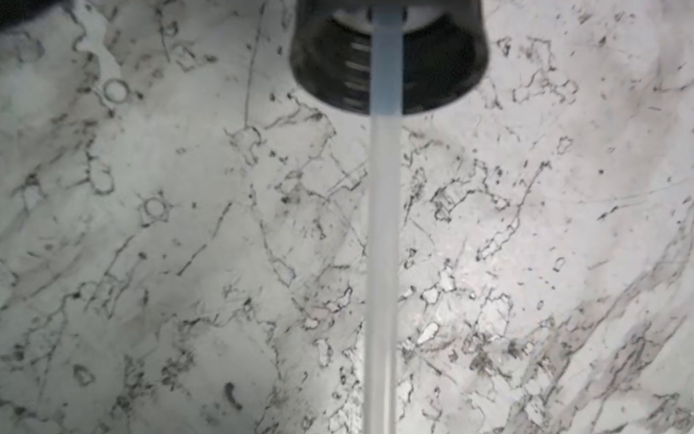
From where the camera sits, does pixel [108, 156] lie nearer than pixel [490, 342]?
yep
From where the camera sits, does pixel [414, 384] lie nearer than pixel [47, 238]?
nope
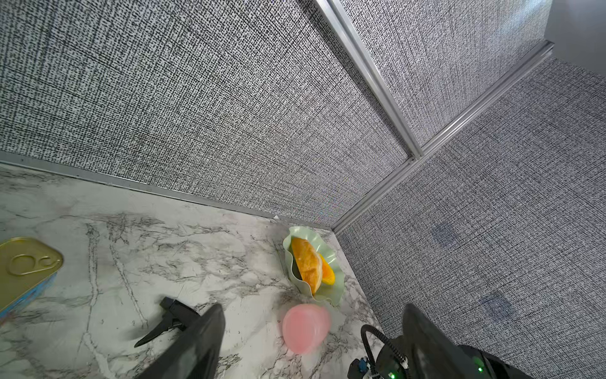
From where the camera sits, does the pink bottle at pixel [306, 331] lie nearer than the black spray nozzle at pixel [170, 320]?
nope
From where the camera sits, does pixel [506, 190] lie nearer than the green wavy dish at pixel [334, 295]?
nope
